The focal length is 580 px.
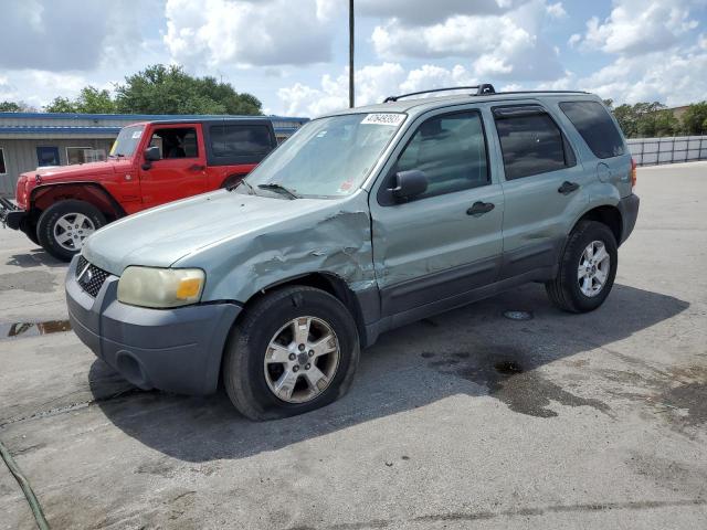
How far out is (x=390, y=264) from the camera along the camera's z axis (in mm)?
3646

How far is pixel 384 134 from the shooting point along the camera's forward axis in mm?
3816

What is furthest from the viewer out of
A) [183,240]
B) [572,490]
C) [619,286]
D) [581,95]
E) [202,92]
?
[202,92]

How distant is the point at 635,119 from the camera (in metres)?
71.0

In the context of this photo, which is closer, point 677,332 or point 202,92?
point 677,332

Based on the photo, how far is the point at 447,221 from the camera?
153 inches

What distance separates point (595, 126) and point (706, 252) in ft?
12.6

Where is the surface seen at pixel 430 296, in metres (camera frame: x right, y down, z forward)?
(0.51, 0.21, 3.90)

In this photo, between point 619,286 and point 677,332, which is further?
point 619,286

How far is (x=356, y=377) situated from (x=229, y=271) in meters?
1.31

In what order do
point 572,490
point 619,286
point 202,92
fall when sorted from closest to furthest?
point 572,490
point 619,286
point 202,92

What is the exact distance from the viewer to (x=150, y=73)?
64812 mm

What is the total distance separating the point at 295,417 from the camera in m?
3.32

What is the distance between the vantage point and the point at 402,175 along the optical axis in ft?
11.6

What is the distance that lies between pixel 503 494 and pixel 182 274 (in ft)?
6.01

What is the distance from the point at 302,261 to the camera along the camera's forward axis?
10.7 ft

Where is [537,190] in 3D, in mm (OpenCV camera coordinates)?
(1394, -565, 4422)

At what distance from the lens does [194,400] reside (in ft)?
11.8

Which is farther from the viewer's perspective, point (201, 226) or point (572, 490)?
point (201, 226)

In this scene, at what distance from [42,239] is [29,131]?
2037cm

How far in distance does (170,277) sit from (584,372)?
2716 millimetres

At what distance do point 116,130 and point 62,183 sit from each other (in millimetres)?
20811

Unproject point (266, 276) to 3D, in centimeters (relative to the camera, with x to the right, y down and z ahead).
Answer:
(-46, 6, 312)
